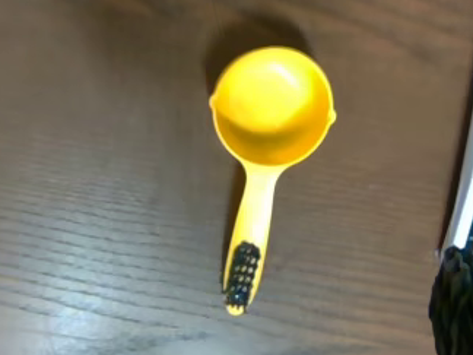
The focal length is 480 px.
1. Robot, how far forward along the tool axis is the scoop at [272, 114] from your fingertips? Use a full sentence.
Depth-wise, along the approach, the scoop at [272, 114] lies in front of the fingers by 179mm.
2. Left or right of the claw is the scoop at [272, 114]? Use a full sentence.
Horizontally, the scoop at [272, 114] is offset from the gripper to the right.
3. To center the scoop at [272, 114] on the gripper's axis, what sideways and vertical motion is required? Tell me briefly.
Move the gripper 37mm right and 50mm down.
